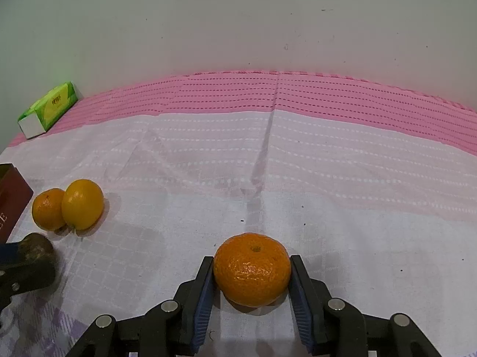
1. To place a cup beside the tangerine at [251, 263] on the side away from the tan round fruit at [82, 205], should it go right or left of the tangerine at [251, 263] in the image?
right
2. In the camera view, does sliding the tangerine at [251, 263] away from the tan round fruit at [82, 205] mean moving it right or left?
right
